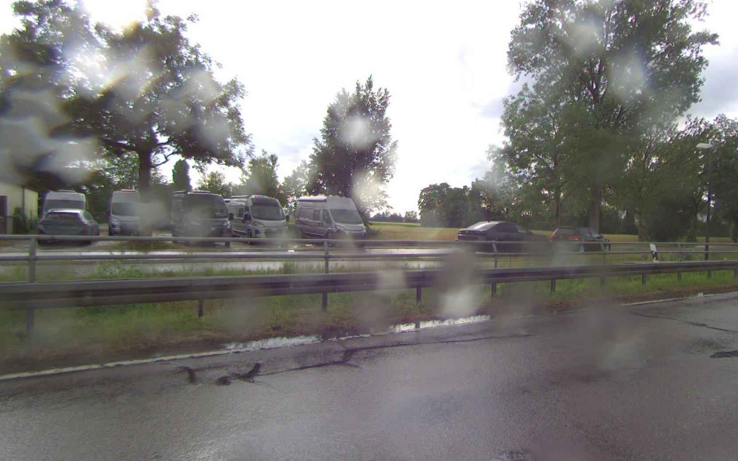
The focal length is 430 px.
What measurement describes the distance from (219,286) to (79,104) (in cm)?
1397

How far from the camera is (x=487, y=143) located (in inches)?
1352

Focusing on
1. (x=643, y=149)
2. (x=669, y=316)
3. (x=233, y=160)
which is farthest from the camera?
(x=643, y=149)

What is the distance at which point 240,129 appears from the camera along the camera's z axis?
1868 centimetres

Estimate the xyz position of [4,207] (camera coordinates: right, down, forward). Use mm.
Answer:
(-20789, -1282, 26047)

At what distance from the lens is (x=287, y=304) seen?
316 inches

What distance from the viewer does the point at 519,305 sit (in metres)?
8.45

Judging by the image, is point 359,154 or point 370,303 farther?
point 359,154

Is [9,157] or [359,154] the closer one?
[359,154]

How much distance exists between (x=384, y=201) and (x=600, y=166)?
57.3ft

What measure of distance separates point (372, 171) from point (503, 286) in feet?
88.1

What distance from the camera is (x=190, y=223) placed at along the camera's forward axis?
20158mm

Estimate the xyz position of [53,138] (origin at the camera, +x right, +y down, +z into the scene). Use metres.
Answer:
(-13.09, -3.68, 18.84)

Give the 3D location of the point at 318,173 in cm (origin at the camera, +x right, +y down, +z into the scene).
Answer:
(-414, -455, 3617)

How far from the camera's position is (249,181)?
3479 cm

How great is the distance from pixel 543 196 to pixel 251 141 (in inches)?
900

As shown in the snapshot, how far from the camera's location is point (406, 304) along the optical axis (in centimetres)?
805

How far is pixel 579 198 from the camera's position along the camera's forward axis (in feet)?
122

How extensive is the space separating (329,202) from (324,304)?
52.8ft

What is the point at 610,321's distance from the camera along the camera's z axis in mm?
7106

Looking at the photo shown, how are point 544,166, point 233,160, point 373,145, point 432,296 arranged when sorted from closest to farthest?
point 432,296, point 233,160, point 544,166, point 373,145

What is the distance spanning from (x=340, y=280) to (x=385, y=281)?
881mm

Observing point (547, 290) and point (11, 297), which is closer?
point (11, 297)
